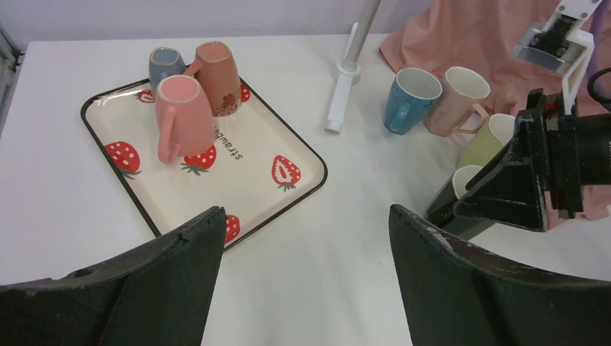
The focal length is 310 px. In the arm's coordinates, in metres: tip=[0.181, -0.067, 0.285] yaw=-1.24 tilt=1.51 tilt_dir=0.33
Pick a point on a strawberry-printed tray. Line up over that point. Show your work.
Strawberry-printed tray: pixel (259, 171)
Going straight down, the gripper lands at: (274, 324)
Error right in the picture ~ -0.037 m
Error up in the picture ~ 0.219 m
Picture right, in the arm's axes = (cos(yaw), sin(yaw)) = (cos(-1.24), sin(-1.24)) = (0.325, -0.946)
Picture up, in the arm's axes = (-sin(yaw), cos(yaw)) = (0.946, 0.325)
Move = error right * picture right + error up * picture up = -0.037 * (0.325, -0.946) + 0.219 * (0.946, 0.325) = (0.195, 0.106) m
Target = tip + move = (0.181, -0.067) + (0.195, 0.106) = (0.376, 0.039) m
Length of the move = sqrt(0.195**2 + 0.106**2) = 0.222 m
Lined up already (within 0.02 m)? 0.222 >= 0.02, so no
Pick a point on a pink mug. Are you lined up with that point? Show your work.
Pink mug: pixel (185, 122)
Going straight down, the gripper lands at: (274, 324)
Error right in the picture ~ -0.143 m
Error up in the picture ~ 0.239 m
Picture right, in the arm's axes = (cos(yaw), sin(yaw)) = (cos(-1.24), sin(-1.24)) = (0.325, -0.946)
Picture up, in the arm's axes = (-sin(yaw), cos(yaw)) = (0.946, 0.325)
Move = error right * picture right + error up * picture up = -0.143 * (0.325, -0.946) + 0.239 * (0.946, 0.325) = (0.180, 0.213) m
Target = tip + move = (0.181, -0.067) + (0.180, 0.213) = (0.361, 0.146) m
Length of the move = sqrt(0.180**2 + 0.213**2) = 0.279 m
Lined up (within 0.02 m)? 0.279 >= 0.02, so no
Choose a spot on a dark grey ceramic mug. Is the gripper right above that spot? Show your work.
Dark grey ceramic mug: pixel (166, 64)
Going straight down, the gripper lands at: (274, 324)
Error right in the picture ~ -0.190 m
Error up in the picture ~ 0.338 m
Picture right, in the arm's axes = (cos(yaw), sin(yaw)) = (cos(-1.24), sin(-1.24)) = (0.325, -0.946)
Picture up, in the arm's axes = (-sin(yaw), cos(yaw)) = (0.946, 0.325)
Move = error right * picture right + error up * picture up = -0.190 * (0.325, -0.946) + 0.338 * (0.946, 0.325) = (0.258, 0.290) m
Target = tip + move = (0.181, -0.067) + (0.258, 0.290) = (0.439, 0.223) m
Length of the move = sqrt(0.258**2 + 0.290**2) = 0.388 m
Lined up (within 0.02 m)? 0.388 >= 0.02, so no
